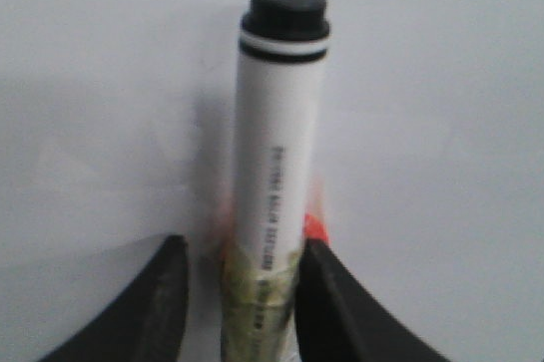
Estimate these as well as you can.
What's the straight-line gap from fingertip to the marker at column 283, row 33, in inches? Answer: 2.5 in
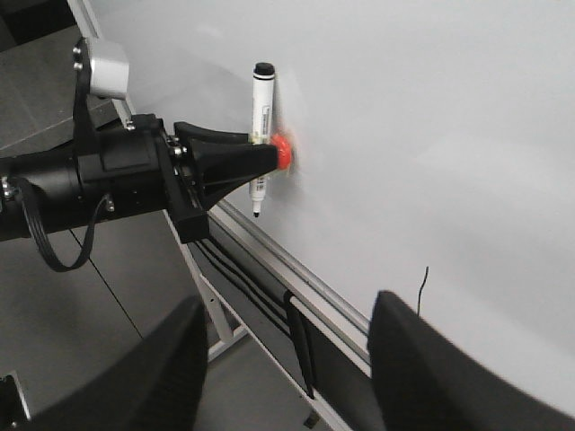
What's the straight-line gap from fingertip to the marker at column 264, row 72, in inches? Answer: 9.4 in
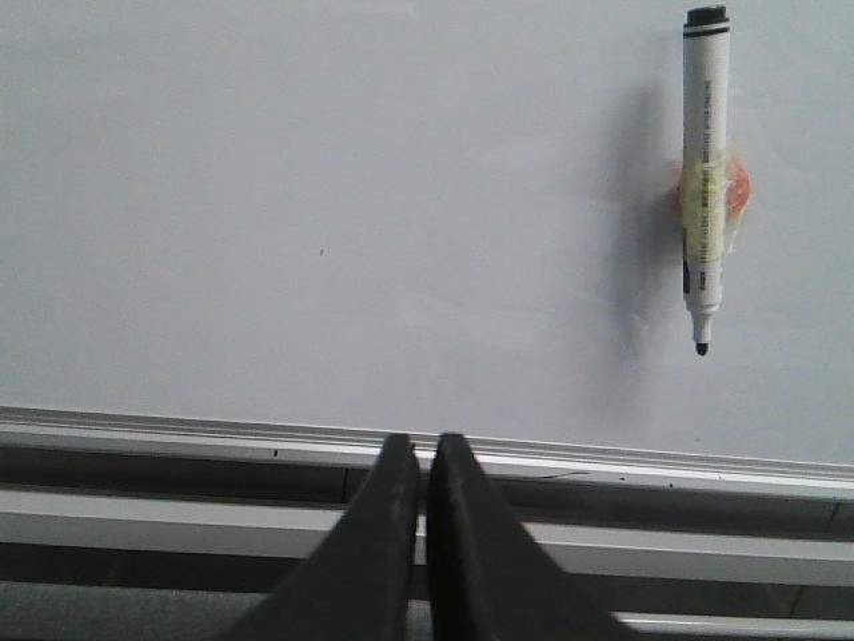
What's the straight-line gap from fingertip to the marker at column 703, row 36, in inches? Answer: 7.6 in
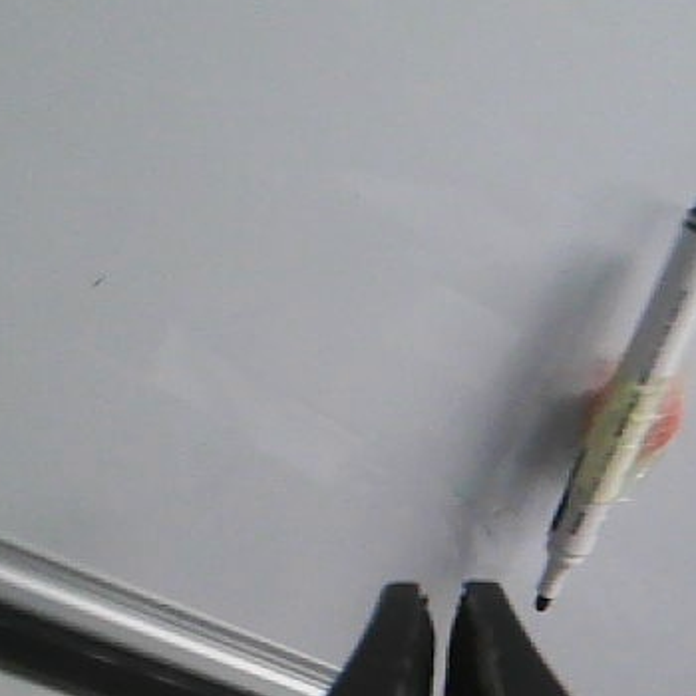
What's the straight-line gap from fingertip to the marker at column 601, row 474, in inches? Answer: 6.8 in
